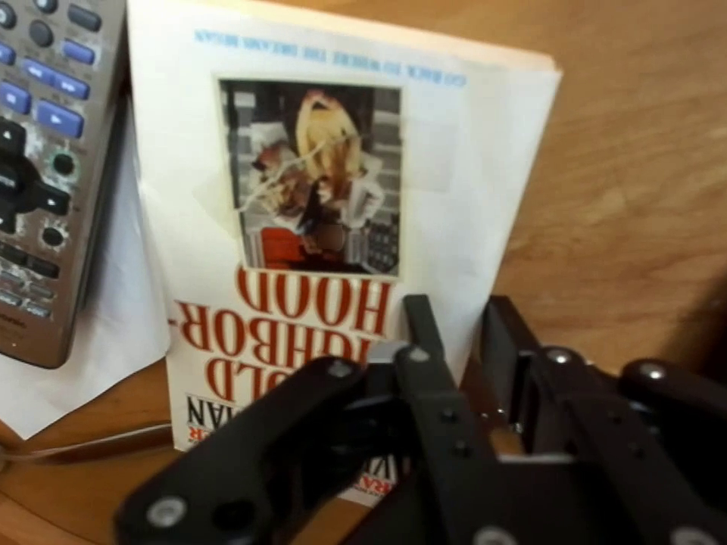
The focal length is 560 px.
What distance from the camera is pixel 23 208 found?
173mm

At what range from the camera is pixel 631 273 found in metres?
0.169

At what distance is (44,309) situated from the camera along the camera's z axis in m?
0.194

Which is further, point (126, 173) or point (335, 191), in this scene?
point (126, 173)

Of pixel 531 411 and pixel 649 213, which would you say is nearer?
pixel 531 411

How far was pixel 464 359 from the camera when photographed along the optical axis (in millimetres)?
176

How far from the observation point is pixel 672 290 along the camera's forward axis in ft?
0.553

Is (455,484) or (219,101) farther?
(219,101)

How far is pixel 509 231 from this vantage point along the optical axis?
14.9 centimetres

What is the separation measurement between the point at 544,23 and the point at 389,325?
0.305 ft

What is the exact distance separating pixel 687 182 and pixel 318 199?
9.9 cm

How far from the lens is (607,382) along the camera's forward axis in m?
0.128

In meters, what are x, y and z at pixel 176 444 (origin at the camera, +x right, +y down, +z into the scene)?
(-0.079, 0.072, 0.232)

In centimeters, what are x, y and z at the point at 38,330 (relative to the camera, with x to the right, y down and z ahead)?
(-11.8, 2.1, 20.0)

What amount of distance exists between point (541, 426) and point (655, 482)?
4.2cm

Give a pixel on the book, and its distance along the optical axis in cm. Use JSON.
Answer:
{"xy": [319, 235], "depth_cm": 16.1}

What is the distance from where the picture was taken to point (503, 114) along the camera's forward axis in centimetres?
13.2

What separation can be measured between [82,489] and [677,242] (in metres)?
0.322
